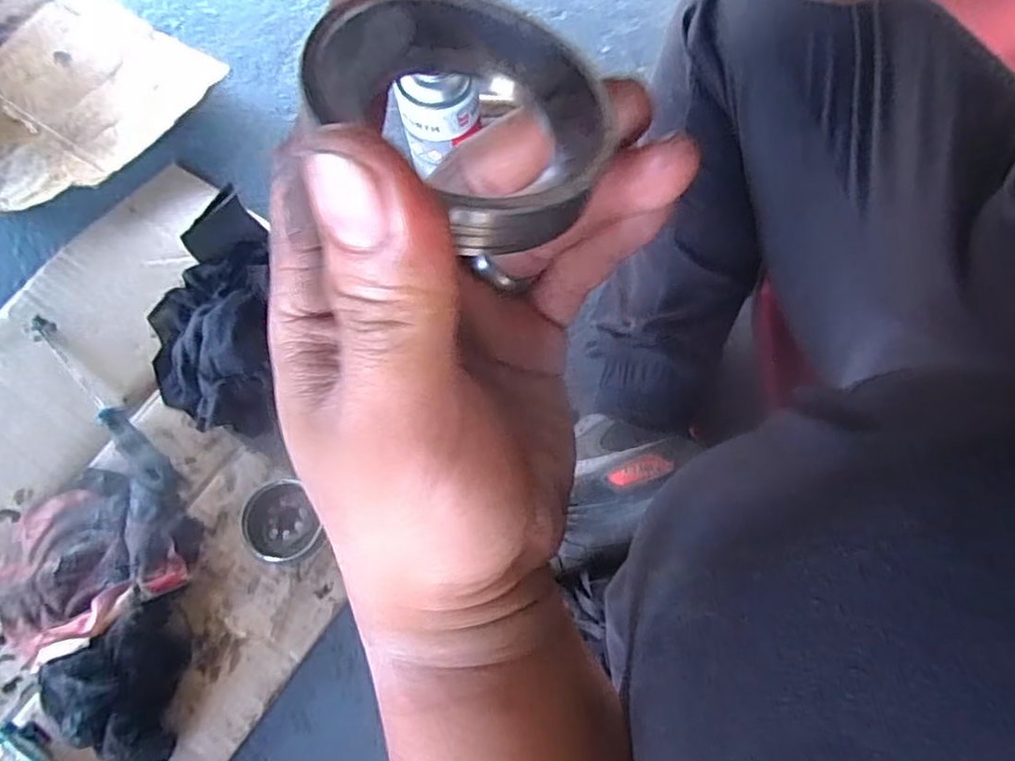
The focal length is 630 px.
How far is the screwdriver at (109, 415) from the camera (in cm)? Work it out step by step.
Opposite edges: (30, 322), (177, 497)
True size parallel to the image plane ~ 20.8 cm
Size in the image = sqrt((177 - 30)**2 + (497 - 322)**2) = 229 px
Depth = focal length * true size / size in the image = 630 * 20.8 / 229 = 57.2 cm
